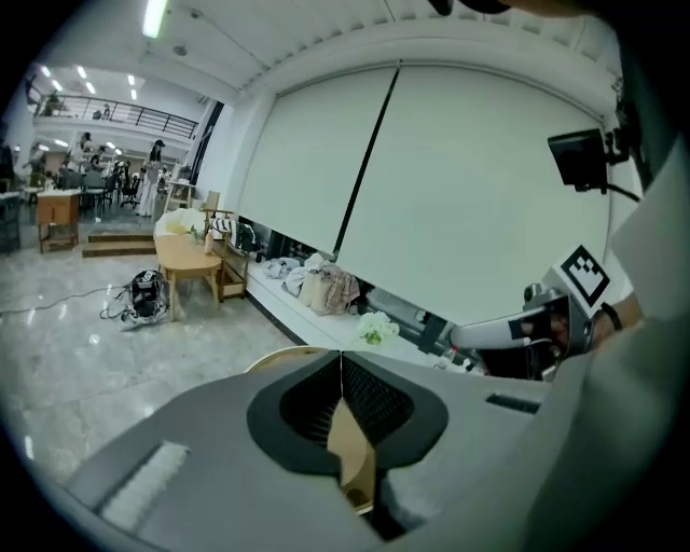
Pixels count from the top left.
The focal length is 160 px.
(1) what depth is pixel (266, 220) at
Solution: approx. 161.8 cm
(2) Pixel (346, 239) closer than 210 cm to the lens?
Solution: yes
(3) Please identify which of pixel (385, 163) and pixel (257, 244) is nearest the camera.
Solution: pixel (385, 163)
